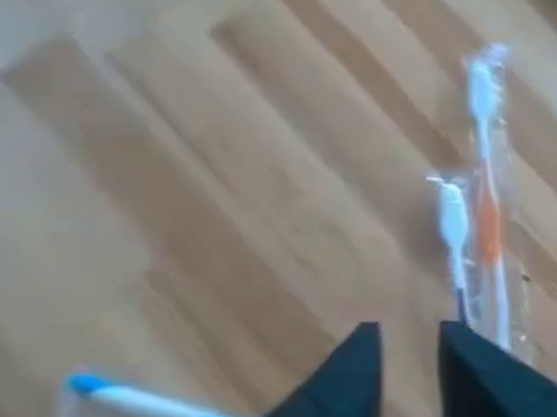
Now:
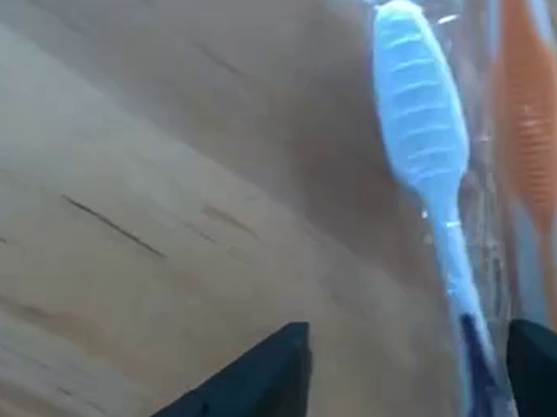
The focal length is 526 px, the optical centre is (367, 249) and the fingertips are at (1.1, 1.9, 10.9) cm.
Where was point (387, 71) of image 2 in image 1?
[445, 203]
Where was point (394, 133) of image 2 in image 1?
[443, 224]
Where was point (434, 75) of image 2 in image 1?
[460, 208]
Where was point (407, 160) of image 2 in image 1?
[446, 234]
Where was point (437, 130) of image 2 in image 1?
[458, 223]
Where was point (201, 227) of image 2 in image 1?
[369, 242]
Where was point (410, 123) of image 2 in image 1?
[449, 222]
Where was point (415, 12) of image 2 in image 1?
[456, 188]
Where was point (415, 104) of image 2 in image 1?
[452, 216]
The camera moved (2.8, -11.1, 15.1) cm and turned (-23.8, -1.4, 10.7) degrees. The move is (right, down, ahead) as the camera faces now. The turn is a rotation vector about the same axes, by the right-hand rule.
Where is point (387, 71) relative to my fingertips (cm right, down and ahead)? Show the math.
Match in image 1: (445, 203)
Lens distortion: small
With the camera's turn undone = (445, 203) rotated by (23.8, 1.4, -10.7) degrees = (436, -58)
Parallax in y = -58 - 71 = -129 px
Pixels from centre = -58 - 249 = -307 px
Depth = (focal length * move down - pixels from centre * move ahead) / parallax = (526 * (-11.1) - (-307) * 15.1) / (-129) = (-5838.6 - (-4635.7)) / (-129) = -1202.9 / (-129) = 9.3 cm
Right of the camera = (x - centre x) * depth / focal length = (387 - 367) * 9.3 / 526 = 0.4 cm
Down from the camera = (y - centre y) * depth / focal length = (71 - 249) * 9.3 / 526 = -3.1 cm
Offset = (right, down, depth) - fingertips = (0.4, -3.1, 9.3) - (1.1, 1.9, 10.9) = (-0.7, -5.0, -1.6) cm
If I closed now, would that point be between the fingertips? no
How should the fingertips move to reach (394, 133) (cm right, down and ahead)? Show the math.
Match in image 1: (443, 224)
Lens distortion: small
With the camera's turn undone = (443, 224) rotated by (23.8, 1.4, -10.7) degrees = (437, -31)
Parallax in y = -31 - 133 = -164 px
Pixels from centre = -31 - 249 = -280 px
Depth = (focal length * move down - pixels from centre * move ahead) / parallax = (526 * (-11.1) - (-280) * 15.1) / (-164) = (-5838.6 - (-4228)) / (-164) = -1610.6 / (-164) = 9.8 cm
Right of the camera = (x - centre x) * depth / focal length = (394 - 367) * 9.8 / 526 = 0.5 cm
Down from the camera = (y - centre y) * depth / focal length = (133 - 249) * 9.8 / 526 = -2.2 cm
Offset = (right, down, depth) - fingertips = (0.5, -2.2, 9.8) - (1.1, 1.9, 10.9) = (-0.6, -4.1, -1.1) cm
If I closed now, would that point be between the fingertips? no
